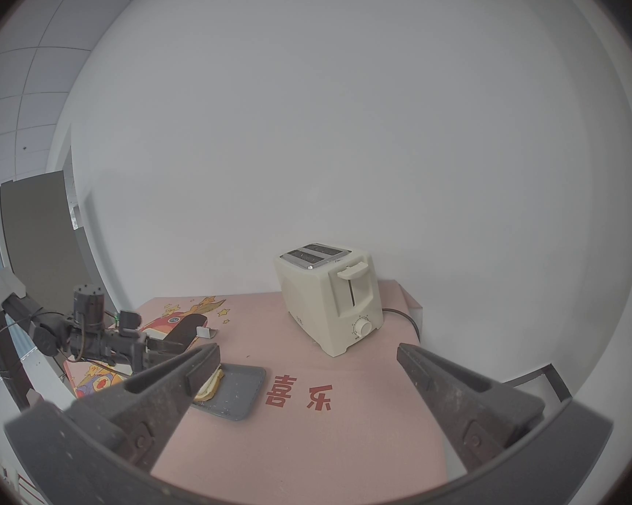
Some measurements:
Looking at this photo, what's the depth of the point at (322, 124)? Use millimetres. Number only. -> 428
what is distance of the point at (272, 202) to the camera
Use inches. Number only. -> 20.4
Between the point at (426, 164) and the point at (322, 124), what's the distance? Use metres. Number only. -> 0.276
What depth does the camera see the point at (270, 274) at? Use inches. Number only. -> 23.4
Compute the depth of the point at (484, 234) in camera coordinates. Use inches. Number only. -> 16.4
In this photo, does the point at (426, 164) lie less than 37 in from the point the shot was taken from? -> yes
